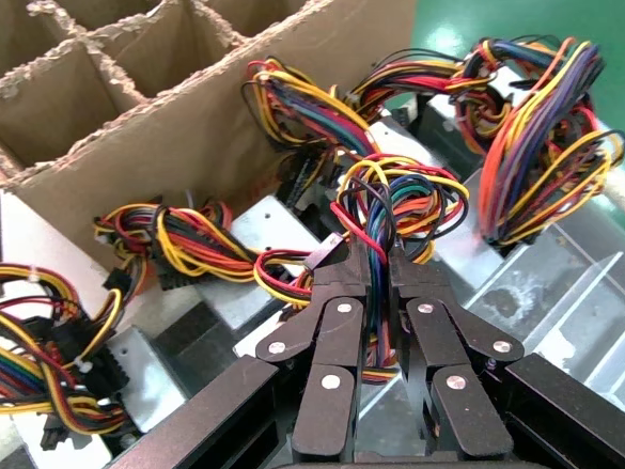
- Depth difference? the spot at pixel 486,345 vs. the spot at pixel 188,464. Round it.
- 1 in.
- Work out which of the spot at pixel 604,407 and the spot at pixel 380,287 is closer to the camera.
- The spot at pixel 604,407.
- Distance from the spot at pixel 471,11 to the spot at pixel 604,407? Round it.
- 77 in.
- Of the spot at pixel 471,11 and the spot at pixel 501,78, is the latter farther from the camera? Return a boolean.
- False
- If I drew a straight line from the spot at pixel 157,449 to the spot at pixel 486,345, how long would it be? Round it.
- 3 in.
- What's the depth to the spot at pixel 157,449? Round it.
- 3 in.
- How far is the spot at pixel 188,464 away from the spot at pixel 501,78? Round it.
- 15 in.
